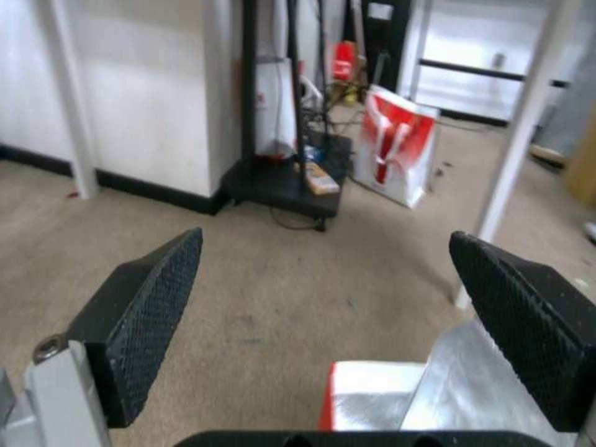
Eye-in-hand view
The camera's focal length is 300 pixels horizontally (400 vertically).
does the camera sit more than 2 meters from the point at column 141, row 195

no

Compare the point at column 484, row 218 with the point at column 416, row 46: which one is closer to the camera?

point at column 484, row 218

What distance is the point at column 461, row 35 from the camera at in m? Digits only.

2.41

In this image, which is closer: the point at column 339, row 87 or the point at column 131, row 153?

point at column 131, row 153

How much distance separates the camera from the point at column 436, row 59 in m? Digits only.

2.51

